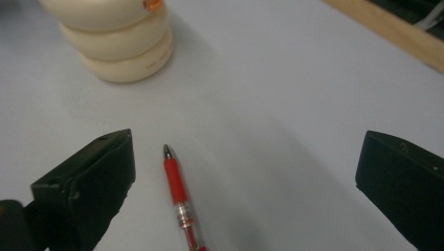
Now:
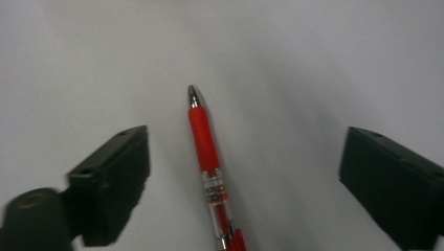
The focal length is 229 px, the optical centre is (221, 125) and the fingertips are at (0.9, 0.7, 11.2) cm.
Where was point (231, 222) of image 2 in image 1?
[197, 240]
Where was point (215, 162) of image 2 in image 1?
[184, 198]
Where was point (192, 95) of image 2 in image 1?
[166, 153]
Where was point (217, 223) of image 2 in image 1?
[187, 240]
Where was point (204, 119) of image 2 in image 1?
[176, 167]
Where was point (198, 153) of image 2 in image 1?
[171, 190]
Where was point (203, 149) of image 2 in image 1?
[175, 187]
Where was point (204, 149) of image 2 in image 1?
[176, 187]
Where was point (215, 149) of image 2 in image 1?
[185, 189]
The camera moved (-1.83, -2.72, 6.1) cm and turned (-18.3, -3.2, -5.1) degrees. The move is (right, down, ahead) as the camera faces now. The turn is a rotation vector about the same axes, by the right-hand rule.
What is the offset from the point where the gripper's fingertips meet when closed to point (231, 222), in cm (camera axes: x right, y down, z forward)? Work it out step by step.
Match in image 1: (197, 240)
Lens distortion: small
Without the rotation = (197, 240) rotated by (18.3, 3.2, 5.1) degrees = (206, 157)
Parallax in y = 157 - 222 = -65 px
Pixels from centre = 157 - 125 = 32 px
Depth = (focal length × move down - pixels from centre × move ahead) / parallax = (229 × (-2.72) - 32 × 6.1) / (-65) = (-622.88 - 195.2) / (-65) = -818.08 / (-65) = 12.6 cm
Right of the camera = (x - centre x) × depth / focal length = (231 - 221) × 12.6 / 229 = 0.6 cm
Down from the camera = (y - centre y) × depth / focal length = (222 - 125) × 12.6 / 229 = 5.3 cm
From the fingertips = (right, down, depth) - fingertips = (0.6, 5.3, 12.6) - (0.9, 0.7, 11.2) = (-0.3, 4.6, 1.4) cm
Between the fingers? no
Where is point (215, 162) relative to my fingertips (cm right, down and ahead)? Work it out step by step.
Match in image 1: (184, 198)
Lens distortion: small
Without the rotation = (184, 198) rotated by (18.3, 3.2, 5.1) degrees = (196, 120)
Parallax in y = 120 - 162 = -42 px
Pixels from centre = 120 - 125 = -5 px
Depth = (focal length × move down - pixels from centre × move ahead) / parallax = (229 × (-2.72) - (-5) × 6.1) / (-42) = (-622.88 - (-30.5)) / (-42) = -592.38 / (-42) = 14.1 cm
Right of the camera = (x - centre x) × depth / focal length = (215 - 221) × 14.1 / 229 = -0.4 cm
Down from the camera = (y - centre y) × depth / focal length = (162 - 125) × 14.1 / 229 = 2.3 cm
From the fingertips = (right, down, depth) - fingertips = (-0.4, 2.3, 14.1) - (0.9, 0.7, 11.2) = (-1.3, 1.6, 2.9) cm
Between the fingers? no
